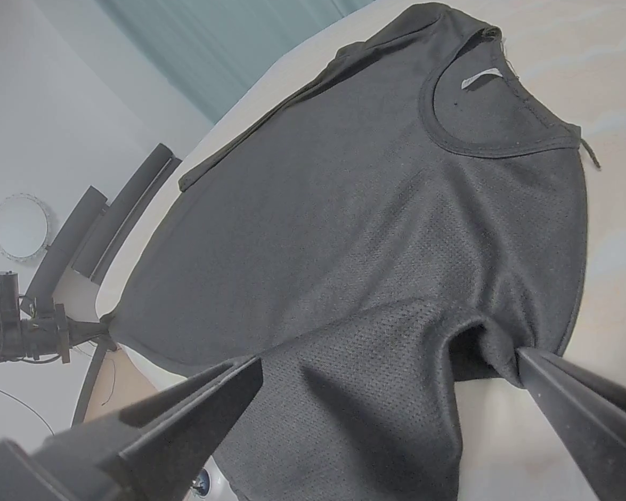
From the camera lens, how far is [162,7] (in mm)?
1530

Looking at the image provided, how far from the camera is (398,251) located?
13.1 cm

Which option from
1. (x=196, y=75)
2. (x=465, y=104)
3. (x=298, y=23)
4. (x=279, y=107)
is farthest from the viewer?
(x=196, y=75)

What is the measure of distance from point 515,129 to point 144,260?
0.561 metres

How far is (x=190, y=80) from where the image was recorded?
213.3 cm

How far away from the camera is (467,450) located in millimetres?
73

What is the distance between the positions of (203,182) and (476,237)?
48.6cm

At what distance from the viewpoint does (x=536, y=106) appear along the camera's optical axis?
4.37 inches

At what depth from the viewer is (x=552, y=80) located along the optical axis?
11.4 centimetres

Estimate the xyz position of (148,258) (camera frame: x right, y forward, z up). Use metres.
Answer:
(-0.287, 0.464, -0.017)

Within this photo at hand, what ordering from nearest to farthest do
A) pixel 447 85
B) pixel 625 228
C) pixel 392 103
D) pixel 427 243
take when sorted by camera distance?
pixel 625 228
pixel 427 243
pixel 447 85
pixel 392 103

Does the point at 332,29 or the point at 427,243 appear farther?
the point at 332,29

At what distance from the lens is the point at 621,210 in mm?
65

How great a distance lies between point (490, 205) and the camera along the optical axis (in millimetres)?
107

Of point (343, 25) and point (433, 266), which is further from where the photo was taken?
point (343, 25)

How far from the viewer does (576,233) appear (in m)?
0.075

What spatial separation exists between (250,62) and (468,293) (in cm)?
226.9

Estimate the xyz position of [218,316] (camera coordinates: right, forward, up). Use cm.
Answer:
(-7.4, 21.7, -5.1)

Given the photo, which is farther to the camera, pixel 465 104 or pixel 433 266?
pixel 465 104

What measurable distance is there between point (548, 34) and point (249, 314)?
13.00 inches

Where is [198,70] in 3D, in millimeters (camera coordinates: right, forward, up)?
(-1022, 2007, 1445)

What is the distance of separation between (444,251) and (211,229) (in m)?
0.274

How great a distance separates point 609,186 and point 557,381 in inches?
3.48
